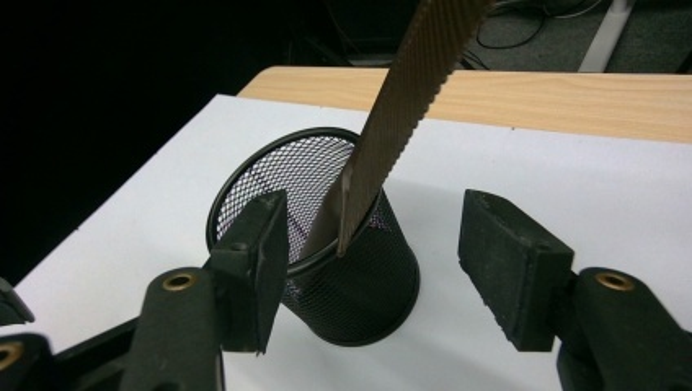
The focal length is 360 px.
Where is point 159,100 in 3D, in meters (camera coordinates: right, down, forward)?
(-0.595, -0.303, 1.127)

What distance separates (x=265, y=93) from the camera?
1.630 feet

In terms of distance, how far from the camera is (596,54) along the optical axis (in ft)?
3.714

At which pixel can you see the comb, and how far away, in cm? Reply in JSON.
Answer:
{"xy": [400, 106], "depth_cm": 9.4}

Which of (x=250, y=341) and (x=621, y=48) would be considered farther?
(x=621, y=48)

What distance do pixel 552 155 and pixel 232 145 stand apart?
314 mm

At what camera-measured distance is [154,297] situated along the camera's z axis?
61mm

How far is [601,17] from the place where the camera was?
1.297m

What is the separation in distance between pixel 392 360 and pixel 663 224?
6.49 inches

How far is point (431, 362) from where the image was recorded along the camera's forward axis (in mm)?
190

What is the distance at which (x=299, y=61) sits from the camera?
1.449 meters

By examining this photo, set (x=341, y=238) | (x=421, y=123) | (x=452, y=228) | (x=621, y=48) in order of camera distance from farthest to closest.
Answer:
(x=621, y=48) > (x=421, y=123) > (x=452, y=228) > (x=341, y=238)

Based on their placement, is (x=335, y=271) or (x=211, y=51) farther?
(x=211, y=51)

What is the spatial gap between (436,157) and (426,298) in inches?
4.62

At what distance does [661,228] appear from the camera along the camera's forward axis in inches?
7.45

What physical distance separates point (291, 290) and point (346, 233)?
0.053 meters

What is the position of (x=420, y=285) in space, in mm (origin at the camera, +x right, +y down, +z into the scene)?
(46, 56, 219)

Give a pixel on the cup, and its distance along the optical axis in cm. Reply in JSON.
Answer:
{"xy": [359, 285], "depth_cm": 16.9}

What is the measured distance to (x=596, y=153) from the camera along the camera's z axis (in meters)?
0.231
